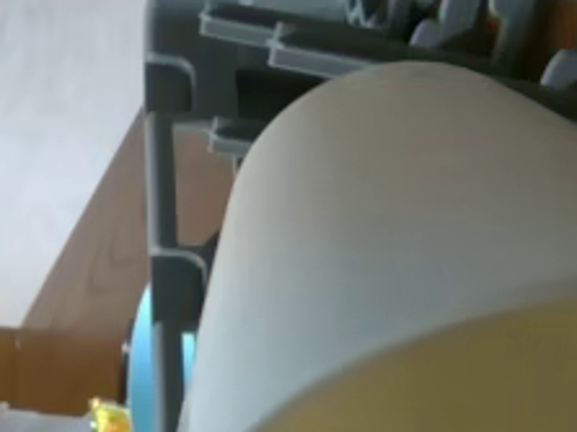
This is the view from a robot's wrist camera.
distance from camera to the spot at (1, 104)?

733 mm

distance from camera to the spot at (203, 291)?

328 mm

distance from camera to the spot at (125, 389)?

710 mm

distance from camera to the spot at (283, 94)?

390 mm

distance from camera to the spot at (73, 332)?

934 mm

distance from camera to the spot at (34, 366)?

1157 mm

